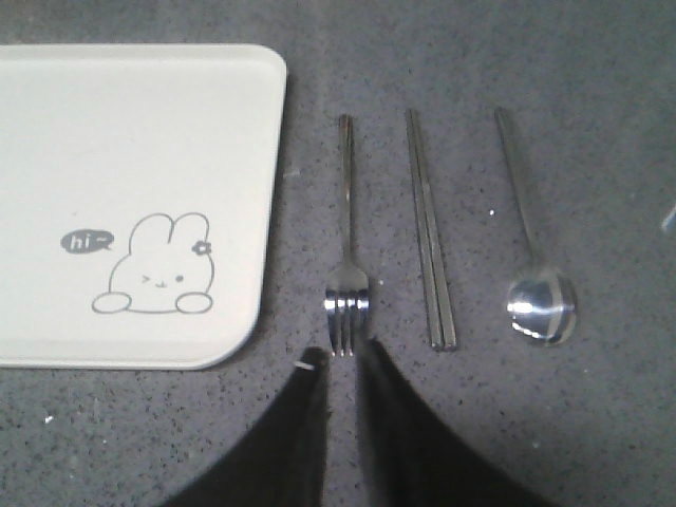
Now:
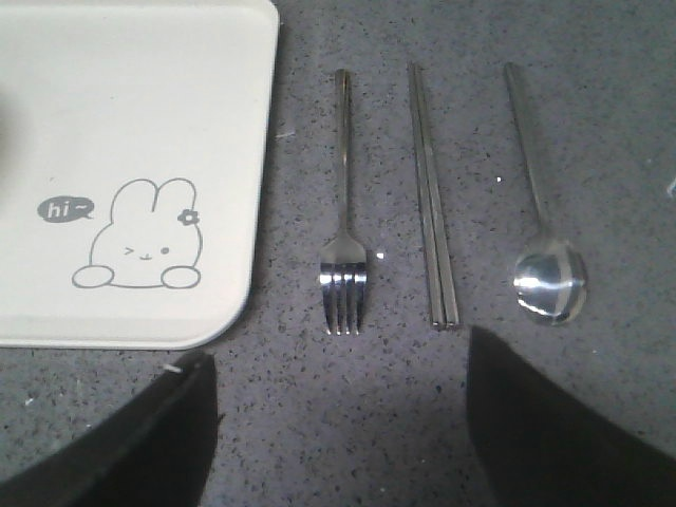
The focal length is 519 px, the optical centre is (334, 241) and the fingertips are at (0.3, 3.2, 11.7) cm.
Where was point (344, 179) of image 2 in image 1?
[347, 212]
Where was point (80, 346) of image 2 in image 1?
[98, 367]
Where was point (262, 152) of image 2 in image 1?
[270, 189]
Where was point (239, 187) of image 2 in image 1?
[249, 220]
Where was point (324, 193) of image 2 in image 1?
[329, 226]
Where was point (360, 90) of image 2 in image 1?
[362, 133]
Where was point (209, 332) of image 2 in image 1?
[219, 353]
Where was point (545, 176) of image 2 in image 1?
[535, 210]
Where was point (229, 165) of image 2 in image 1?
[240, 200]
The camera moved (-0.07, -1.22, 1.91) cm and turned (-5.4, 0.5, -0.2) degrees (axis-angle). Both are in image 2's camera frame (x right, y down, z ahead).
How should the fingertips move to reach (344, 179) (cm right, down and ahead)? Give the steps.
In image 1: (347, 212)
Lens distortion: small
Without the rotation = (347, 212) rotated by (5.4, -0.5, 0.2) degrees = (343, 163)
Parallax in y = 163 - 179 = -16 px
Pixels from centre = 163 - 241 = -78 px
Depth = (focal length · move down - pixels from centre · move ahead) / parallax = (519 · (-1.22) - (-78) · 1.91) / (-16) = (-633.18 - (-148.98)) / (-16) = -484.2 / (-16) = 30.3 cm
Right of the camera = (x - centre x) · depth / focal length = (344 - 334) · 30.3 / 519 = 0.6 cm
Down from the camera = (y - centre y) · depth / focal length = (179 - 241) · 30.3 / 519 = -3.6 cm
Offset = (right, down, depth) - fingertips = (0.6, -3.6, 30.3) - (0.3, 3.2, 11.7) = (0.3, -6.8, 18.6) cm
Is that point where the fingertips would close? no
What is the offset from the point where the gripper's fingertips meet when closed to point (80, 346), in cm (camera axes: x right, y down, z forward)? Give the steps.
In image 1: (98, 367)
Lens distortion: small
Without the rotation = (98, 367) rotated by (5.4, -0.5, 0.2) degrees = (96, 316)
Parallax in y = 316 - 346 = -30 px
Pixels from centre = 316 - 241 = 75 px
Depth = (focal length · move down - pixels from centre · move ahead) / parallax = (519 · (-1.22) - 75 · 1.91) / (-30) = (-633.18 - 143.25) / (-30) = -776.43 / (-30) = 25.9 cm
Right of the camera ≈ -12.5 cm
Down from the camera ≈ 5.2 cm
Offset = (right, down, depth) - fingertips = (-12.5, 5.2, 25.9) - (0.3, 3.2, 11.7) = (-12.8, 2.0, 14.2) cm
Is that point where the fingertips would close? no
